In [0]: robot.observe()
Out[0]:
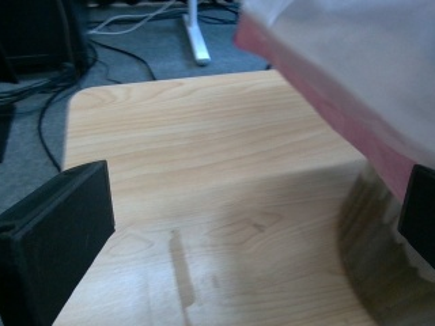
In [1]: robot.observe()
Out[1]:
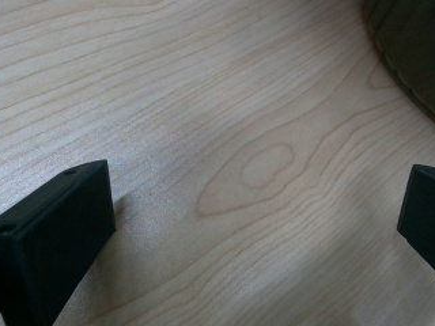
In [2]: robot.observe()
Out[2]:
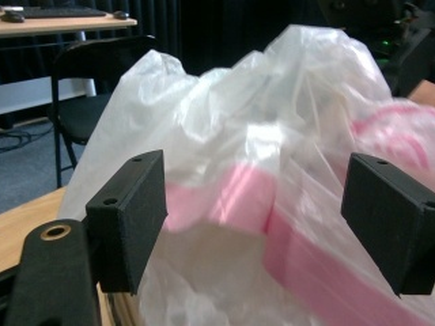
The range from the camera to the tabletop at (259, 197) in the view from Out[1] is 10.6 centimeters.
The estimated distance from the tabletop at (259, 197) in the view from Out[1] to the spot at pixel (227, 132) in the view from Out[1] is 2.9 centimeters.
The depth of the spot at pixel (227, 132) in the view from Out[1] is 11.6 centimeters.
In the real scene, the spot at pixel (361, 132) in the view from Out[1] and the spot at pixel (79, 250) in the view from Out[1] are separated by 11.1 centimeters, point to point.
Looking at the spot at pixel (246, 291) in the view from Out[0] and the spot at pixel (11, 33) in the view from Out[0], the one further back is the spot at pixel (11, 33) in the view from Out[0].
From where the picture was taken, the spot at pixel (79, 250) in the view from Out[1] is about 7.1 centimeters away.
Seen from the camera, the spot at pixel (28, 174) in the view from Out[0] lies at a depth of 99.5 centimeters.
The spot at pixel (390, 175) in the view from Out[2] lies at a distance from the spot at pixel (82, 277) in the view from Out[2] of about 8.2 centimeters.
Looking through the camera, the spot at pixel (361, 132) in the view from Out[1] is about 12.2 centimeters away.
